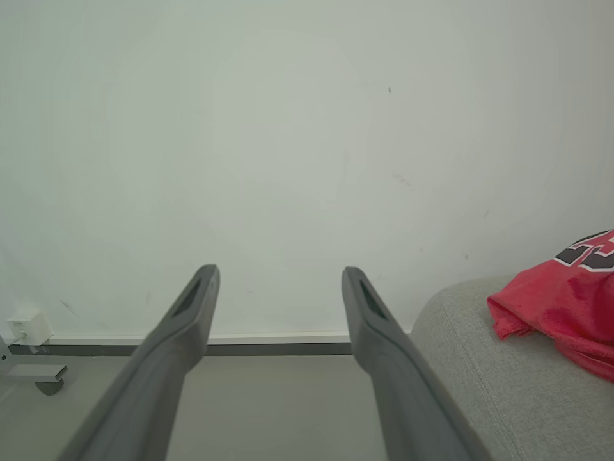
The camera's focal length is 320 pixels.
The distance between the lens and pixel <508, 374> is 0.291 m.
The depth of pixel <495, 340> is 0.329 m.
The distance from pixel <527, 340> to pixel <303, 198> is 0.449 m.
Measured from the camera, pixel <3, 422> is 0.652 m away.
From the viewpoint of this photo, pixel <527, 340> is 0.313 m away.
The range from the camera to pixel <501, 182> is 0.615 m.
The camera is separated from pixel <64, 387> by 0.754 m.
